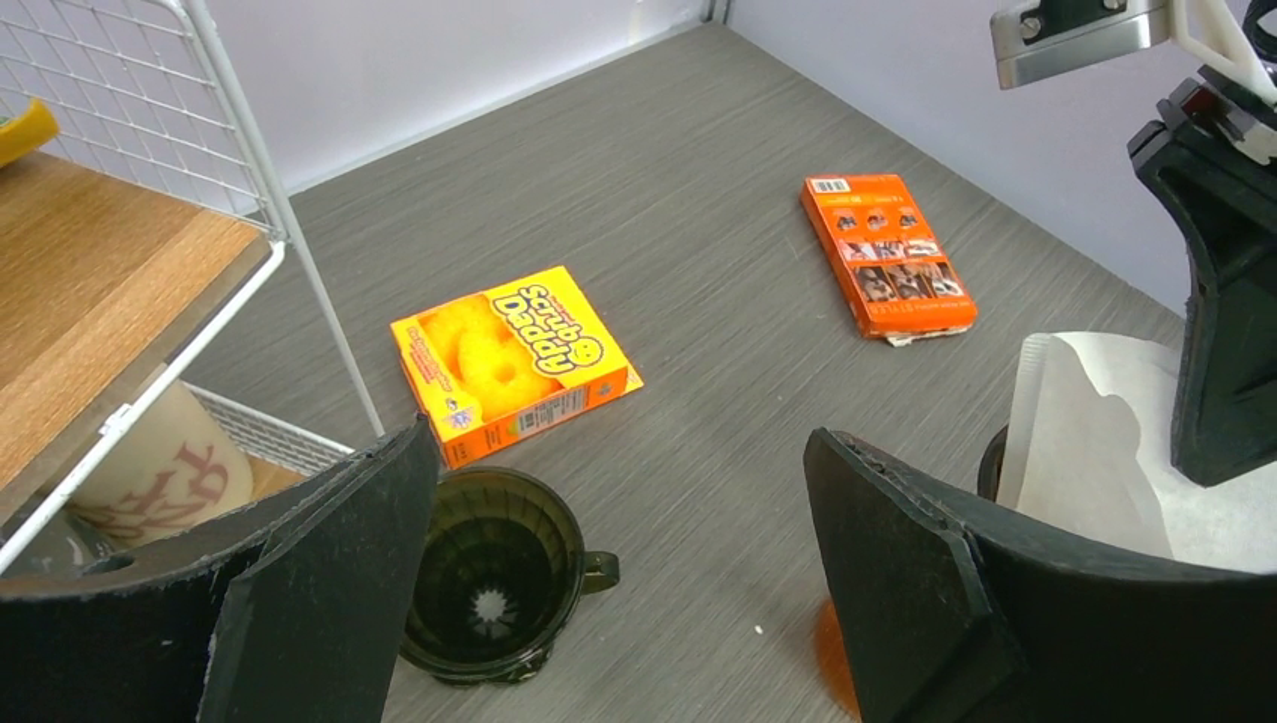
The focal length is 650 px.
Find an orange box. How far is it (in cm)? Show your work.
Location: (512, 357)
Edge pixels: (417, 399), (598, 319)
Size in pixels = √((598 − 417)² + (399 − 319)²) = 198 px
Physical size ≈ 13.5 cm
Distance from the camera = focal length × physical size ÷ size in pixels = 650 × 13.5 ÷ 198 = 44.3 cm
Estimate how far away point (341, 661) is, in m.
0.099
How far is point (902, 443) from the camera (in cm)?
49.0
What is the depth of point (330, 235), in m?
0.540
